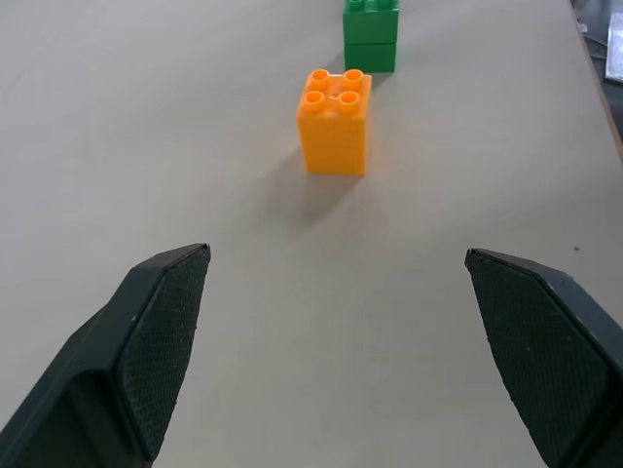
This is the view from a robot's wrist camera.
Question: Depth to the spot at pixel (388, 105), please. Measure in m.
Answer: 0.231 m

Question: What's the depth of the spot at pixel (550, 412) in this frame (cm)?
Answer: 6.8 cm

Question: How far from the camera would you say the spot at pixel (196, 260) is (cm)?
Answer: 9.1 cm

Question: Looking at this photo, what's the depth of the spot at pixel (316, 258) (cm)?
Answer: 18.2 cm

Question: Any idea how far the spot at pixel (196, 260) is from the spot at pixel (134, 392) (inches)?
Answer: 1.4 in

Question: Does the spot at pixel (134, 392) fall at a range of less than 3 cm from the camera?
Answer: nope

